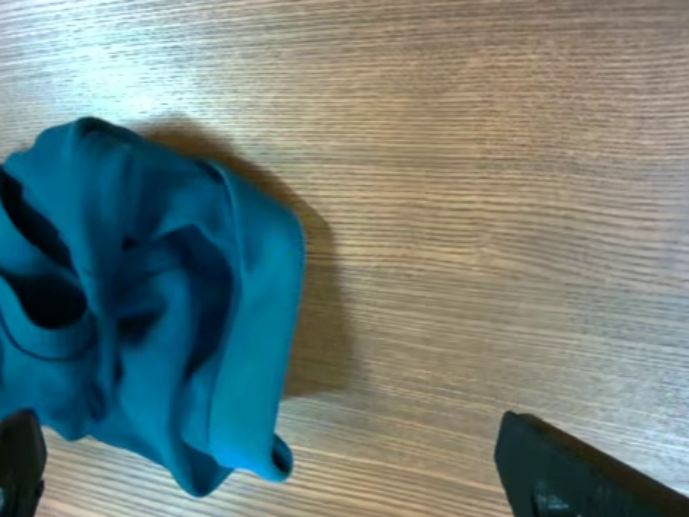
Question: is it lined up with the cloth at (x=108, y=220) within 4 centimeters or not
Answer: nope

Question: Is the gripper going to be short of the cloth even after moving 16 centimeters in the direction it points?
Answer: nope

